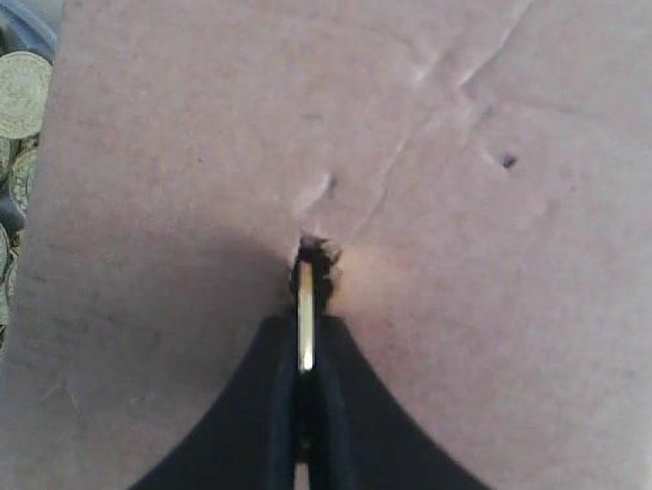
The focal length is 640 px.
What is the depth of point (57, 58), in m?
0.14
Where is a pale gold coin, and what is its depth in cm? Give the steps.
Location: (15, 86)
Opposite edges: (5, 136), (19, 52)
Span in pixels = sqrt((19 - 5)**2 + (136 - 52)**2) = 85 px
Physical span ~ 3.3 cm
Depth = focal length * physical span / span in pixels = 640 * 3.3 / 85 = 24.8 cm
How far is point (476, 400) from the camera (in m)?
0.12
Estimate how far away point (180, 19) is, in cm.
13.1
